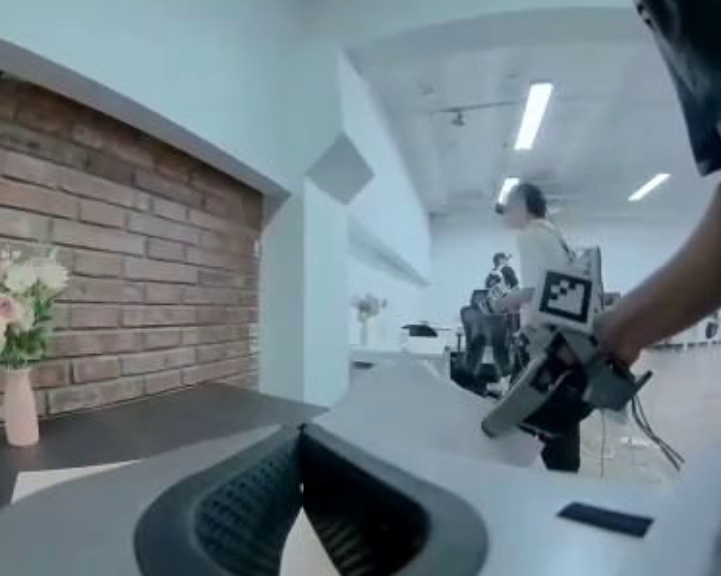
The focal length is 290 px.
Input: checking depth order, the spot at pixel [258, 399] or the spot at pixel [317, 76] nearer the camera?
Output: spot at pixel [258, 399]
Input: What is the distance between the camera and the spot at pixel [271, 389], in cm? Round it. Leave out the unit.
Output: 101
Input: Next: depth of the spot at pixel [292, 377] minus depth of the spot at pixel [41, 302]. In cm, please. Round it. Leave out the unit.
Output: 73
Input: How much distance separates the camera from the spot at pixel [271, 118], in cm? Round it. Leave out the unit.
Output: 92
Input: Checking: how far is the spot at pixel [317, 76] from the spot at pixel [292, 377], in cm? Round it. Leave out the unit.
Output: 118
